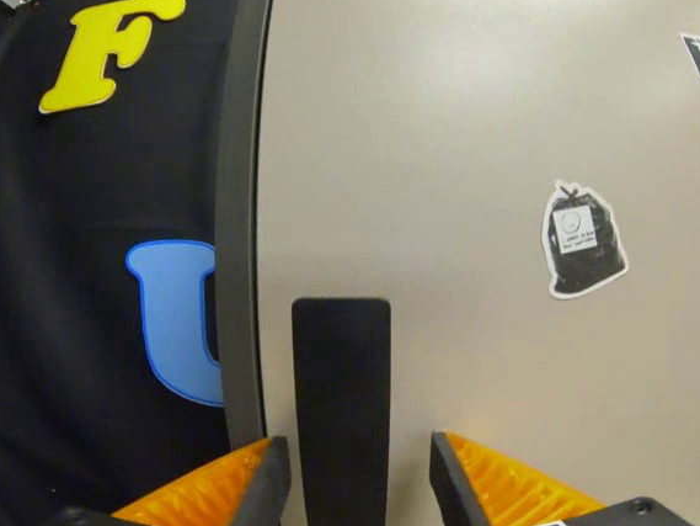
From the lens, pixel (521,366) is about 150 mm away.
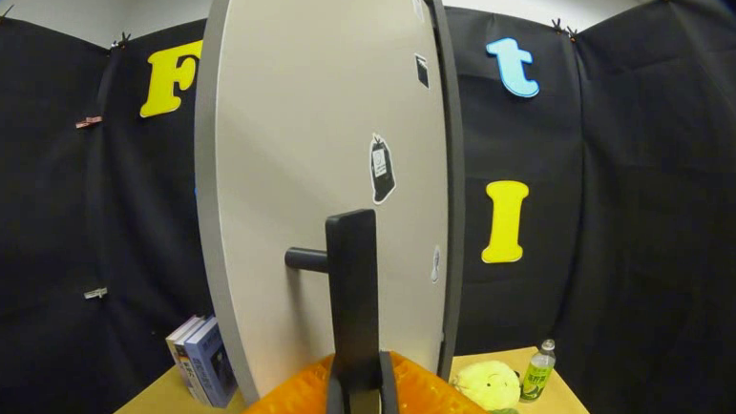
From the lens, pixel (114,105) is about 772 mm away.
